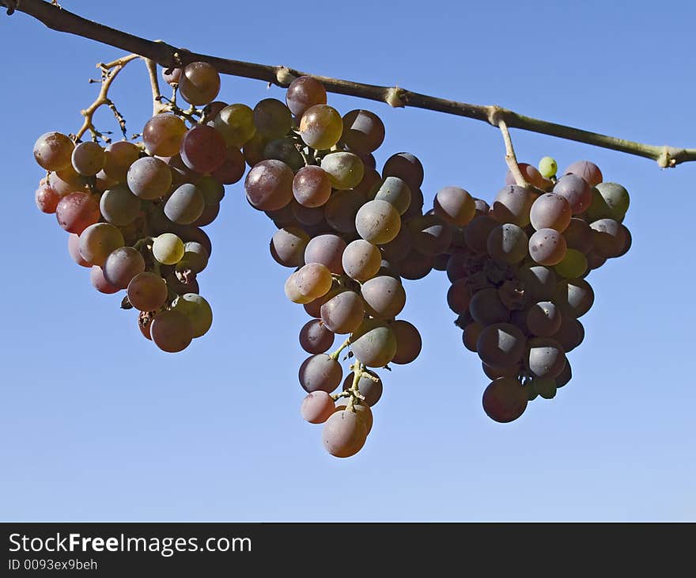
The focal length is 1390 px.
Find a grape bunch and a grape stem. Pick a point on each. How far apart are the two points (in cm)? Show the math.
Grape bunch: pixel (339, 248), depth ≈ 50.6 cm
Grape stem: pixel (508, 148), depth ≈ 55.1 cm
Gap across the image ≈ 7.8 cm
Depth gap = 55.1 - 50.6 = 4.5 cm
Distance = sqrt(gap across the image^2 + depth gap^2) = sqrt(7.8^2 + 4.5^2) = 9.0 cm
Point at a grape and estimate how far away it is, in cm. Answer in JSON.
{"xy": [270, 185], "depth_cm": 49.9}
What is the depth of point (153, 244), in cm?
51.3
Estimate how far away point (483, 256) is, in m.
0.534
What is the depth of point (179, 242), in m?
0.502
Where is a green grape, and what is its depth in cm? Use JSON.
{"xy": [321, 127], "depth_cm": 50.3}
